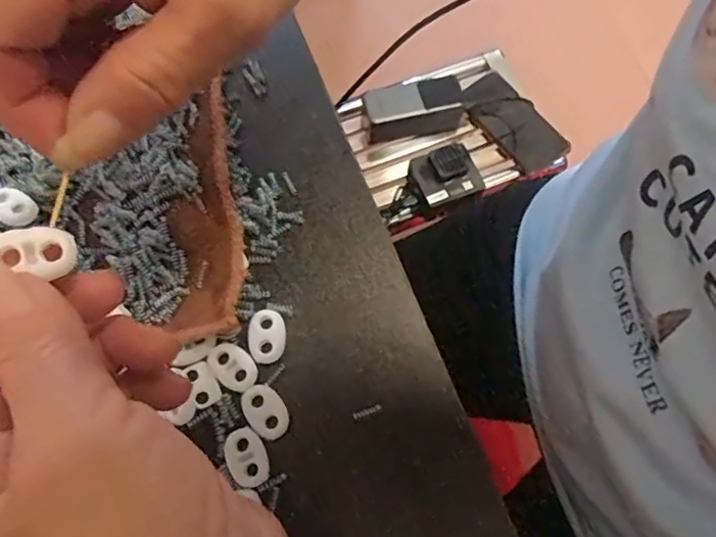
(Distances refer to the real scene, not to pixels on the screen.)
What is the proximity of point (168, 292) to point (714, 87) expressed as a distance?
225 millimetres

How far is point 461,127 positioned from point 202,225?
23.04 inches

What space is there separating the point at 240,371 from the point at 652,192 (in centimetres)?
19.2

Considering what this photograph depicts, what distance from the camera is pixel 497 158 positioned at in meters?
0.778

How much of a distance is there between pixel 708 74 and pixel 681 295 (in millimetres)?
92

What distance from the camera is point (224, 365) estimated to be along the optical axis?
0.238 meters

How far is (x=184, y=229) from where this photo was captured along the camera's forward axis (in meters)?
0.259

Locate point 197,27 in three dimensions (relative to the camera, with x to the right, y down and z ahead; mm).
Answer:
(-42, -64, 153)

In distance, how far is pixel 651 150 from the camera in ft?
0.814

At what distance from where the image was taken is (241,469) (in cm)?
22.5

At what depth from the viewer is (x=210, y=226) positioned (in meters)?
0.259

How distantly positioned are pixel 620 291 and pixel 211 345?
0.212 metres

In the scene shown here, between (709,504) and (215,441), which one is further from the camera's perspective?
(709,504)

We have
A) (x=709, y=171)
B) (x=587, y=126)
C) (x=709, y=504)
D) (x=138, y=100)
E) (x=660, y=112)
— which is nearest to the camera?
(x=138, y=100)

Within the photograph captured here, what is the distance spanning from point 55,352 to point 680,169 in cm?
22.2

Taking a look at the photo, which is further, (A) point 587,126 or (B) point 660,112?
(A) point 587,126

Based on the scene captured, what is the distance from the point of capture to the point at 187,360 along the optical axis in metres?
0.239

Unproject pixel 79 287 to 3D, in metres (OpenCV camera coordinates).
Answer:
(-0.082, 0.006, 0.171)

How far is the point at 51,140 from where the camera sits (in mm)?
157

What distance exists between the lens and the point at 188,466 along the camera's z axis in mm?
131

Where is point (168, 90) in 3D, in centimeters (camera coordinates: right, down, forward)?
(-5.3, -4.9, 16.0)

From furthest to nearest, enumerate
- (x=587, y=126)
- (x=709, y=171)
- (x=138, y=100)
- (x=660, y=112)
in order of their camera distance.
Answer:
(x=587, y=126), (x=660, y=112), (x=709, y=171), (x=138, y=100)

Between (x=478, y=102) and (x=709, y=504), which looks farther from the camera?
(x=478, y=102)
